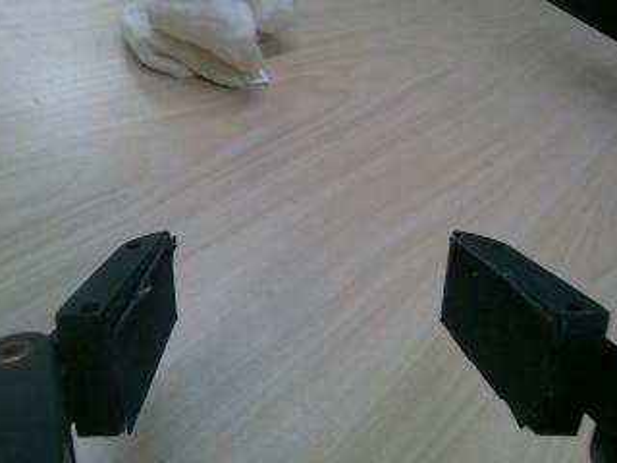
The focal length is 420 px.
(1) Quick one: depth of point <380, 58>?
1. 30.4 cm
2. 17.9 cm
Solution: 1
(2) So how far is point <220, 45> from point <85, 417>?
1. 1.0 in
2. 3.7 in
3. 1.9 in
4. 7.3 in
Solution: 4
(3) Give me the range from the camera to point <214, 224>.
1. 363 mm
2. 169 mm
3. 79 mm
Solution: 2
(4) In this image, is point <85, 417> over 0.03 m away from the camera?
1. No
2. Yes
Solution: 2
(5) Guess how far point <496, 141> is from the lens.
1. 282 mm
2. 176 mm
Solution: 1
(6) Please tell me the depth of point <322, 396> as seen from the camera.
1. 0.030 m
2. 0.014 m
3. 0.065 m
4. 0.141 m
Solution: 4
